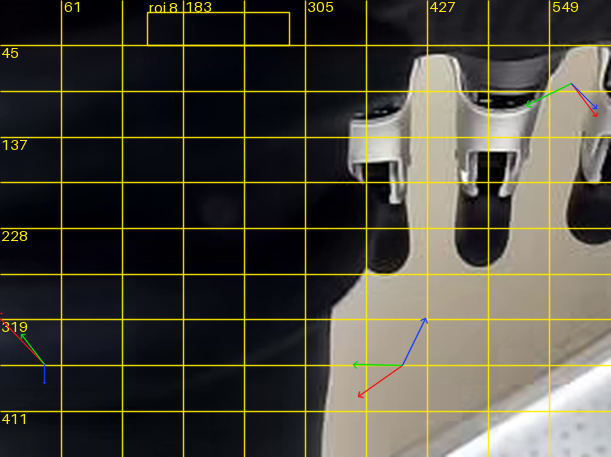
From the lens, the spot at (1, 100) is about five centimetres away.
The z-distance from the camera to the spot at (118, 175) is five centimetres.
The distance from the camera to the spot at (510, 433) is twenty-nine centimetres.
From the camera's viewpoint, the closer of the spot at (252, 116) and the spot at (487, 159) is the spot at (252, 116).
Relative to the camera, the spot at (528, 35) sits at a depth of seven centimetres.
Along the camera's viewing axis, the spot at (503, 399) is thirty-four centimetres out.
